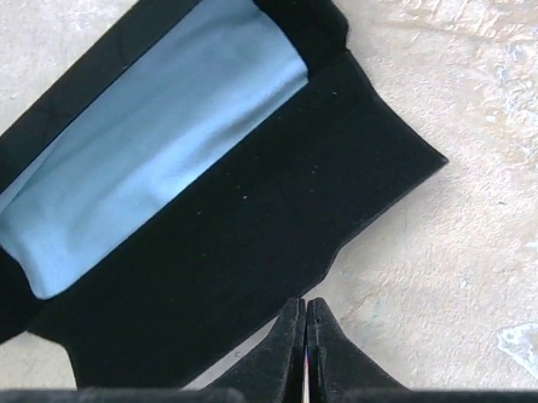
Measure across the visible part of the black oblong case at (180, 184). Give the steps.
Real span ~ 16.9 cm
Endpoints: (25, 330), (347, 29)
Span in the image = sqrt((347 - 25)**2 + (330 - 29)**2) = 441 px
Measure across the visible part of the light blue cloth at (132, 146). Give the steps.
Real span ~ 13.2 cm
Endpoints: (10, 253), (274, 24)
Span in the image = sqrt((274 - 10)**2 + (253 - 24)**2) = 349 px
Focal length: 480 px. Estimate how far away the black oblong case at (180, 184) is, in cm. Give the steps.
Distance from the camera = focal length * real span / span in the image = 480 * 16.9 / 441 = 18.4 cm
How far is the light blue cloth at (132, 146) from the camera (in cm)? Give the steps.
Distance from the camera = focal length * real span / span in the image = 480 * 13.2 / 349 = 18.2 cm
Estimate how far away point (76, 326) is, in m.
0.184
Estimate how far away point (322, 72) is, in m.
0.169
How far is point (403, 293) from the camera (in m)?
0.183
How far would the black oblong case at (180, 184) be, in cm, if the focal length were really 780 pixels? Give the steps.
Distance from the camera = focal length * real span / span in the image = 780 * 16.9 / 441 = 29.9 cm
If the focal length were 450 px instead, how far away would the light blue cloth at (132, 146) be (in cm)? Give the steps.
Distance from the camera = focal length * real span / span in the image = 450 * 13.2 / 349 = 17.0 cm
